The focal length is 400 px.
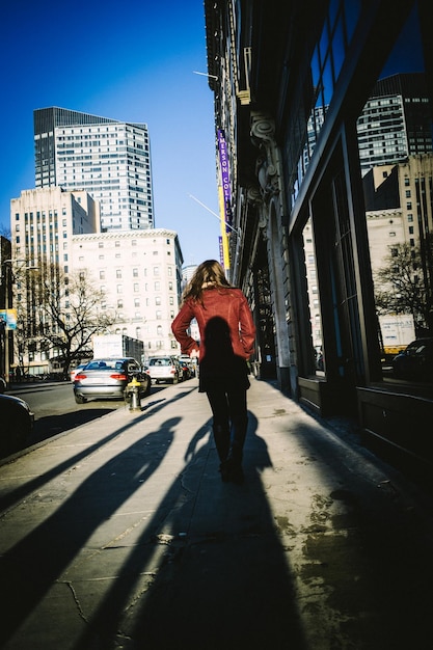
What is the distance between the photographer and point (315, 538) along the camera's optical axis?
7.06 feet

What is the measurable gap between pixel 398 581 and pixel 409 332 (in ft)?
7.46

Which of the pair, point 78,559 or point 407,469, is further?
point 407,469

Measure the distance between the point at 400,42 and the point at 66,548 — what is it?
4.49 metres

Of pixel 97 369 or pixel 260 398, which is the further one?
pixel 97 369

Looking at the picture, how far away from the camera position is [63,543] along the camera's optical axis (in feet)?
7.79

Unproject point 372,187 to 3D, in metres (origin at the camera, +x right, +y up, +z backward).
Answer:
(1.61, 1.42, -4.07)

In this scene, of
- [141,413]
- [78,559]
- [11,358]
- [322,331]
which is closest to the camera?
[78,559]

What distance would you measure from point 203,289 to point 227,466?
1.52 metres

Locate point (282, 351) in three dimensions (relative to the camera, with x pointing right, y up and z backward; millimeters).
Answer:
(1866, -743, -11094)

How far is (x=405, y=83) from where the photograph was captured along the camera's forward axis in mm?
3344

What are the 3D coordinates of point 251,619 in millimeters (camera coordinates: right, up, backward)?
(135, -1128, -1515)

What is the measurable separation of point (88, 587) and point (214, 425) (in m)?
1.66

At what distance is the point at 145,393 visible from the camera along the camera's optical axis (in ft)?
52.8

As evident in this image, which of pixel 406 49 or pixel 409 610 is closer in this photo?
pixel 409 610

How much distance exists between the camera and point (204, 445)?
493cm

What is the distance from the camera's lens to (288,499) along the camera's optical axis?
277cm

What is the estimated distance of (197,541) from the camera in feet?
7.34

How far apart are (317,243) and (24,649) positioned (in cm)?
572

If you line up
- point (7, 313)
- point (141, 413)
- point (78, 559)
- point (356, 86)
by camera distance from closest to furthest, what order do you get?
point (78, 559), point (356, 86), point (141, 413), point (7, 313)

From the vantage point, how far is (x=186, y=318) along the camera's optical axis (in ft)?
11.7

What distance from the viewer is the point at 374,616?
148 centimetres

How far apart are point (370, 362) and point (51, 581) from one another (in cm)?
327
